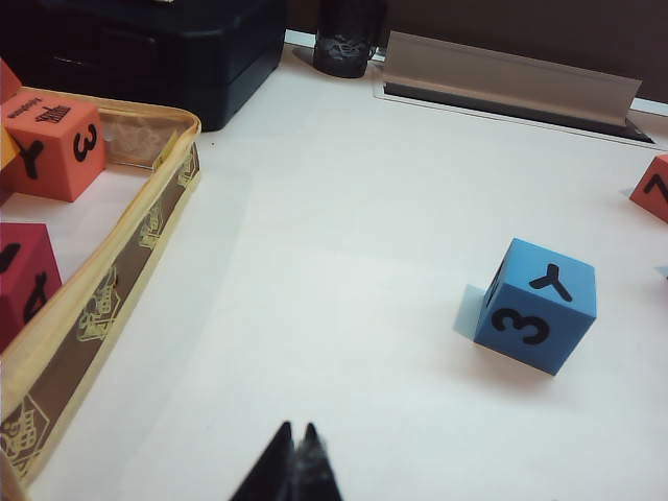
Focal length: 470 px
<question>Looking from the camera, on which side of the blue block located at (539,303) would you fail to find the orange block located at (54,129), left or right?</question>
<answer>Right.</answer>
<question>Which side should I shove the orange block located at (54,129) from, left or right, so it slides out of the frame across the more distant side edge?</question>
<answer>Left.</answer>
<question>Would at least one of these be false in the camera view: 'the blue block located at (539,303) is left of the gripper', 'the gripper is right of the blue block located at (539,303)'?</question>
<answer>Yes.</answer>
